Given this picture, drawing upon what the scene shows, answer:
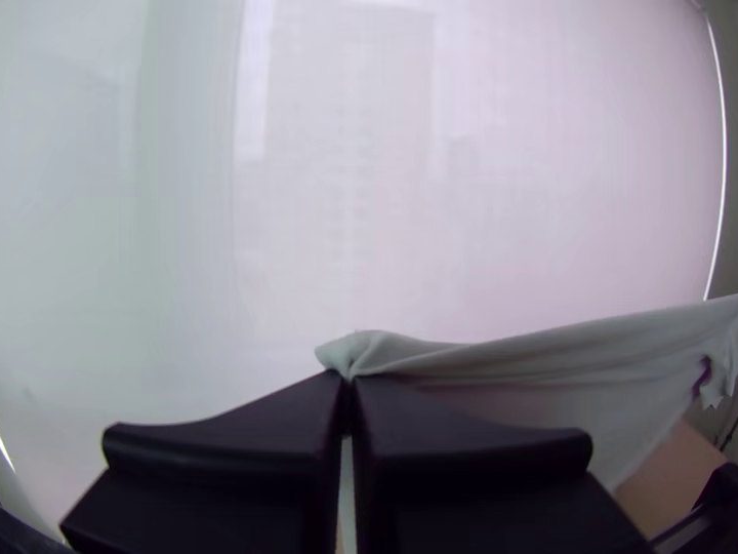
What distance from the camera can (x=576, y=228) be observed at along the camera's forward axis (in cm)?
48.6

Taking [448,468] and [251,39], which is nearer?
[448,468]

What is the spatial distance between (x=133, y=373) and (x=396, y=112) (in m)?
0.48

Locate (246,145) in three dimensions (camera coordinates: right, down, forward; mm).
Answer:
(-132, -145, 353)

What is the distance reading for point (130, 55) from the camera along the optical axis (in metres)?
0.28

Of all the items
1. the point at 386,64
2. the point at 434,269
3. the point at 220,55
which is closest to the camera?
the point at 220,55

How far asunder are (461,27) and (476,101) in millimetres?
105

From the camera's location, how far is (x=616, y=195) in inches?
19.25

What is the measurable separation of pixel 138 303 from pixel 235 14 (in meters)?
0.37

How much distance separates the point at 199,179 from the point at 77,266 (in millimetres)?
203

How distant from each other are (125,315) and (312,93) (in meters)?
0.35

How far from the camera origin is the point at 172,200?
34.8 cm

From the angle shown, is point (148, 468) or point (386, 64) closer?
point (148, 468)

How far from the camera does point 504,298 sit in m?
0.49

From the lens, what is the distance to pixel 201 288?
1.264ft

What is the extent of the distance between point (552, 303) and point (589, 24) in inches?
19.17

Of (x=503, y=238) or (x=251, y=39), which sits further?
(x=503, y=238)

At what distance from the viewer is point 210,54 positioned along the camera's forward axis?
311mm

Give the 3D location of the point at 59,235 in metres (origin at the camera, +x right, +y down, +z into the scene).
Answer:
(-0.386, -0.055, 0.317)

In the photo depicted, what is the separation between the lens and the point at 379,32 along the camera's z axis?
34.7 cm

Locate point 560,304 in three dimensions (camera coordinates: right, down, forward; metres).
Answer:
(0.313, 0.043, 0.519)

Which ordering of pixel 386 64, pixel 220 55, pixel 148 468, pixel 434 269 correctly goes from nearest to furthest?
pixel 148 468
pixel 220 55
pixel 386 64
pixel 434 269

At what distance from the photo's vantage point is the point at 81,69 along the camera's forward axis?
267mm
